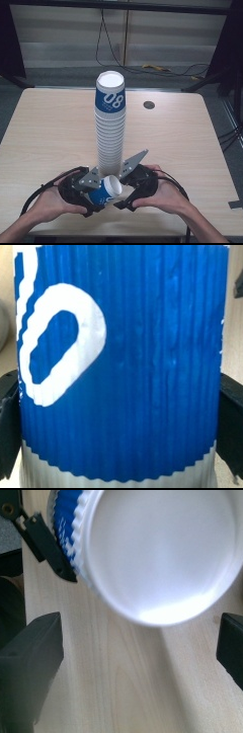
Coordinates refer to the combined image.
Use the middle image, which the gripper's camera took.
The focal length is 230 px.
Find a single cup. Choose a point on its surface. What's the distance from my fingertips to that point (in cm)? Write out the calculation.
Where the fingertips would meet: at (109, 381), depth ≈ 11.4 cm
Single cup: at (119, 360), depth ≈ 4.8 cm
Ahead = object depth - fingertip depth = 4.8 - 11.4 = -6.6 cm
Right of the fingertips ≈ -0.3 cm
Down from the fingertips ≈ -0.9 cm
Total distance = √(ahead² + right² + down²) = √((-6.6)² + (-0.3)² + (-0.9)²) = 6.7 cm
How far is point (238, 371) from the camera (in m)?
0.162
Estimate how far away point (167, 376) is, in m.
0.050
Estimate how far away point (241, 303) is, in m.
0.181
